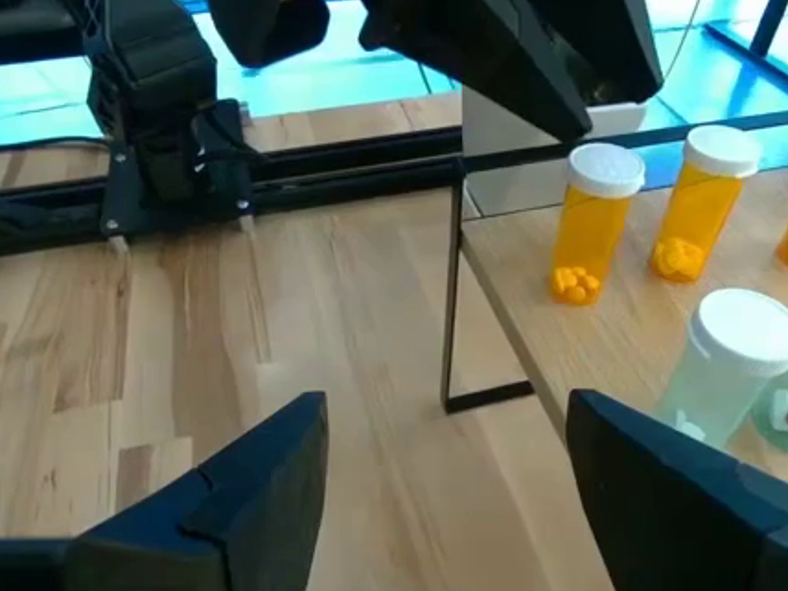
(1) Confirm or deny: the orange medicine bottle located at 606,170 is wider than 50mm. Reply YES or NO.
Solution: NO.
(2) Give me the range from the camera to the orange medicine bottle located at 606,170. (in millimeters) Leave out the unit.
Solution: 211
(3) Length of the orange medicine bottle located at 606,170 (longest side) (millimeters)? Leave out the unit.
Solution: 64
